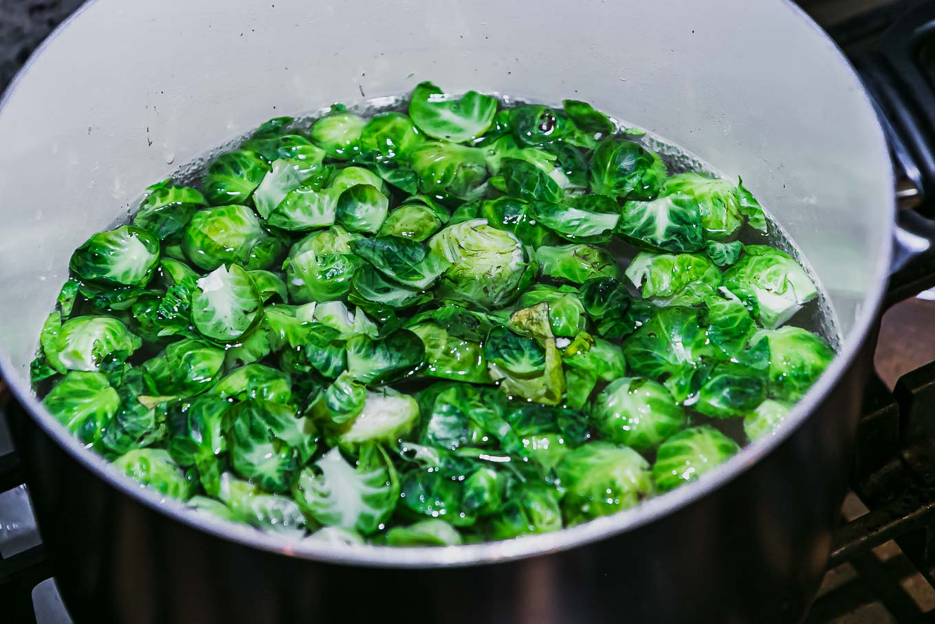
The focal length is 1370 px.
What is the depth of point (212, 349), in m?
0.432
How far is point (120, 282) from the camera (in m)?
0.457
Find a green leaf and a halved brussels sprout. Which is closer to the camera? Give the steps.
Green leaf: at (451, 113), depth ≈ 51.4 cm
Halved brussels sprout: at (480, 263), depth ≈ 44.5 cm
Compare the depths: 44.5 < 51.4
Closer: halved brussels sprout
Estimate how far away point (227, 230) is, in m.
0.468
